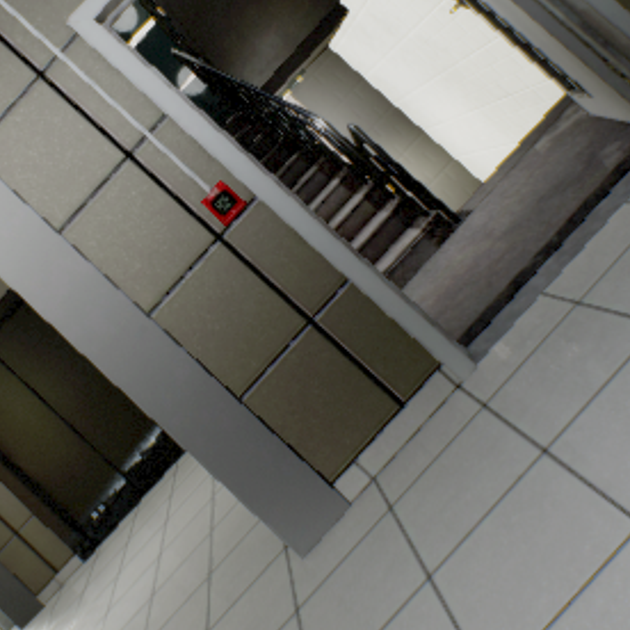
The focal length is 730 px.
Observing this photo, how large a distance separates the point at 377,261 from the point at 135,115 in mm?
2522

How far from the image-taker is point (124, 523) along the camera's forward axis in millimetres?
6463

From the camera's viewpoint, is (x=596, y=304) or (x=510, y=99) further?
(x=510, y=99)

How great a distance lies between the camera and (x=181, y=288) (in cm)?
297

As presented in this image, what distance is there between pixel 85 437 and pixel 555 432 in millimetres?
5121

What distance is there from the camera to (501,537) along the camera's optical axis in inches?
88.5

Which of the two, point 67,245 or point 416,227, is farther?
point 416,227

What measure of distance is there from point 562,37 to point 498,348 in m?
1.39

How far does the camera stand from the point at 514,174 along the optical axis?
4645 mm

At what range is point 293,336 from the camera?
305 centimetres

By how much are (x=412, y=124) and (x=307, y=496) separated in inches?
272

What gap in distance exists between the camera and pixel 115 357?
2943 mm

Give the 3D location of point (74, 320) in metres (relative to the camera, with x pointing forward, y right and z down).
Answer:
(2.90, -0.98, 0.02)

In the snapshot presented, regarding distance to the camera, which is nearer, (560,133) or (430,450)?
(430,450)

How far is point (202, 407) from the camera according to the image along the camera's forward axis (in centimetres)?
301

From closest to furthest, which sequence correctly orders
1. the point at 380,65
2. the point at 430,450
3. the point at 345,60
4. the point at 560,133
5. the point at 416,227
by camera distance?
1. the point at 430,450
2. the point at 560,133
3. the point at 416,227
4. the point at 380,65
5. the point at 345,60

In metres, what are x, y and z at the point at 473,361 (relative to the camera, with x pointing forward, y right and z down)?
(3.20, 0.62, 0.16)

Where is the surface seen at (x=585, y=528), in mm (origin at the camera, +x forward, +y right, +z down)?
(2014, 631, 491)

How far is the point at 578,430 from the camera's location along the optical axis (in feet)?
7.58

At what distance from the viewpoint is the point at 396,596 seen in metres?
2.45

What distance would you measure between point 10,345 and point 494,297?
4.62 m

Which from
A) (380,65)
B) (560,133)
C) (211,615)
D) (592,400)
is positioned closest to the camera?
(592,400)

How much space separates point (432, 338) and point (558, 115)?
8.08ft
